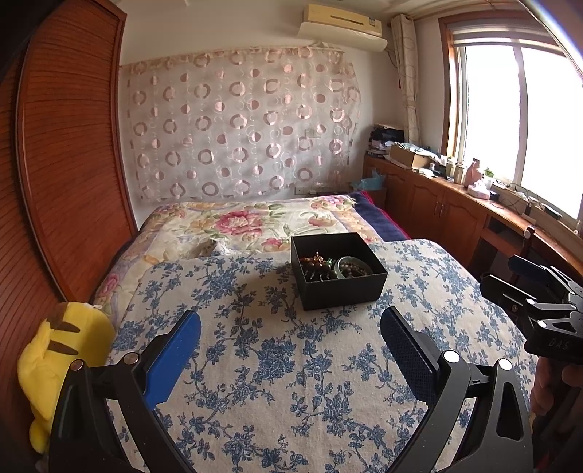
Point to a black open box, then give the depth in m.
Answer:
[339,282], 0.301 m

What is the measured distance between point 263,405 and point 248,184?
2.09 meters

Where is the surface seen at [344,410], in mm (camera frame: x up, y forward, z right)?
(-179, 193, 58)

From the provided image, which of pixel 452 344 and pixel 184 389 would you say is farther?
pixel 452 344

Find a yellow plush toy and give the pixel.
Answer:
(62, 360)

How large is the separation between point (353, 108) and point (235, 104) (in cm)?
115.9

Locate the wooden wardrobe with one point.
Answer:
[69, 163]

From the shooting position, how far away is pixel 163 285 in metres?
0.36

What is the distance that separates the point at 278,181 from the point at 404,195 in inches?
47.18

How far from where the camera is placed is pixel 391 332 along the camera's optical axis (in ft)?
0.31

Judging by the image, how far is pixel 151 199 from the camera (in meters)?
1.91

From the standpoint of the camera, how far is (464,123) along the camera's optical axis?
4.358 ft

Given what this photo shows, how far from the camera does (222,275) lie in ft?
1.29

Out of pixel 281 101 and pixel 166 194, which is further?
pixel 166 194

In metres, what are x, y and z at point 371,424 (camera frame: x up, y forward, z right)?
(-0.191, 0.174, 0.086)

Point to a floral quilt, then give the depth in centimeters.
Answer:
[248, 222], 124.0 centimeters

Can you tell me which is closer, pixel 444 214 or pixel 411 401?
pixel 411 401

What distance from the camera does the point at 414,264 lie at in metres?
0.42

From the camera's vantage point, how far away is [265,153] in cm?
198.4

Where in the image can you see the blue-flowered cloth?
(277, 364)

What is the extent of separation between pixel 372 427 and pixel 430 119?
2353 millimetres

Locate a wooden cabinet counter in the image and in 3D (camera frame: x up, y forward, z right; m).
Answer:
[456, 203], at (0.289, 1.174, 1.093)

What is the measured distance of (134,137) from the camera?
1.55 metres
